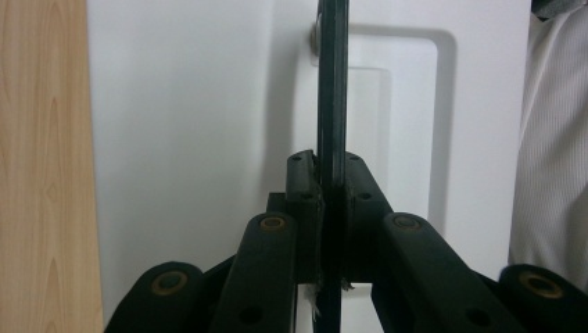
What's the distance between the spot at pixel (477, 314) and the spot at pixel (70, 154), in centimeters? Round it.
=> approx. 39 cm
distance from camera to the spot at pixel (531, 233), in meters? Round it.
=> approx. 0.33 m
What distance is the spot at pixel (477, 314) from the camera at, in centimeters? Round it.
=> approx. 5 cm
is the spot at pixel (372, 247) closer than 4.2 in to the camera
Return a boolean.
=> true
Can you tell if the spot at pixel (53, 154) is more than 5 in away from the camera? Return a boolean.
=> true
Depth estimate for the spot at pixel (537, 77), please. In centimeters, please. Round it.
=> approx. 32 cm
